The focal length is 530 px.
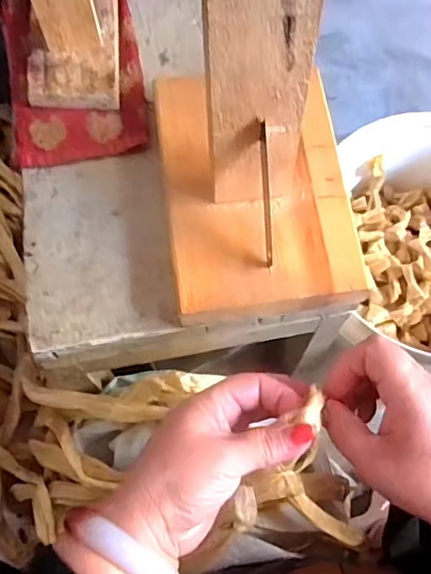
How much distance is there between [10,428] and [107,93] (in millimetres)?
362

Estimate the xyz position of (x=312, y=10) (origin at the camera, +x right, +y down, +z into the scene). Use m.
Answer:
(0.048, -0.134, 0.277)

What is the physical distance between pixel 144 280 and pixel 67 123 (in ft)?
0.523

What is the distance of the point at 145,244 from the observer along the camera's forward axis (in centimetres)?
42.9

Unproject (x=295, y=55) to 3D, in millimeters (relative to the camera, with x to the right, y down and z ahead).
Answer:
(44, -123, 300)

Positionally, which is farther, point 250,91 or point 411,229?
point 411,229

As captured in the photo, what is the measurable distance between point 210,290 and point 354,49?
36.65 inches

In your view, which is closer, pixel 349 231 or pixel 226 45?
pixel 226 45

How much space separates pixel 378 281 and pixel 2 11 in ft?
1.508

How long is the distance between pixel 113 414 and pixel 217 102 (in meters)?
0.279

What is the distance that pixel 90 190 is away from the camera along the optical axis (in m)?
0.455

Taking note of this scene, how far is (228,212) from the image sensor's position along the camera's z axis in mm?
416

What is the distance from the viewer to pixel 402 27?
3.881 feet

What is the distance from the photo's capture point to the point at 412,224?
0.650 meters

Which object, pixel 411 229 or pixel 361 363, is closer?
pixel 361 363

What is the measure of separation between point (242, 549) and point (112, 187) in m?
0.315

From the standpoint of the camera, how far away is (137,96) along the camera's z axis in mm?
488

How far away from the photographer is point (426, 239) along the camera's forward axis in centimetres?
63.0

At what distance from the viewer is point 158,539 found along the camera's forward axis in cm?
27.2

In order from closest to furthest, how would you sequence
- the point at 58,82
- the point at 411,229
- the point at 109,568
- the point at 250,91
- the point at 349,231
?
1. the point at 109,568
2. the point at 250,91
3. the point at 349,231
4. the point at 58,82
5. the point at 411,229

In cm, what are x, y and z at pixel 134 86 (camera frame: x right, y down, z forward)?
(-6.8, -17.2, 49.5)

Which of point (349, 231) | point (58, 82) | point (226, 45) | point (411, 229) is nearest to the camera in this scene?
point (226, 45)

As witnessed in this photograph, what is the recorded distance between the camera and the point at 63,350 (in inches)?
15.67
